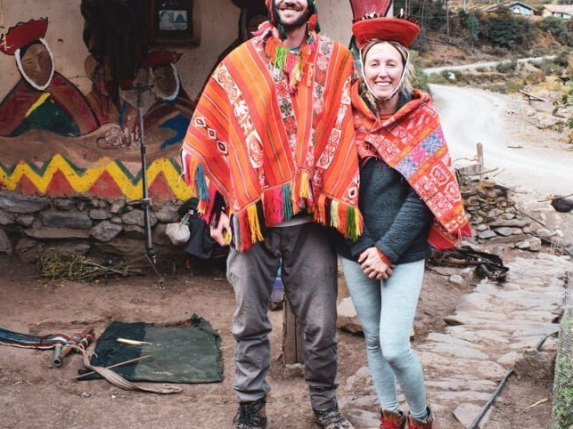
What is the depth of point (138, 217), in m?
6.250
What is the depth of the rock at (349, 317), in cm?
469.1
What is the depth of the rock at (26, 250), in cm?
641.0
